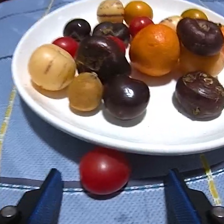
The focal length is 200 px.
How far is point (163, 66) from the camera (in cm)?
15.5
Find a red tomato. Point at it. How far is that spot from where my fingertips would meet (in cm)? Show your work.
Where the fingertips would meet: at (113, 174), depth ≈ 13.1 cm
Red tomato: at (104, 171), depth ≈ 10.8 cm
Ahead = object depth - fingertip depth = 10.8 - 13.1 = -2.3 cm
Right of the fingertips ≈ -0.5 cm
Down from the fingertips ≈ -0.8 cm
Distance = √(ahead² + right² + down²) = √((-2.3)² + (-0.5)² + (-0.8)²) = 2.5 cm
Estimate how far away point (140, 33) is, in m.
0.152
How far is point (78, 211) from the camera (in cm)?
11.6
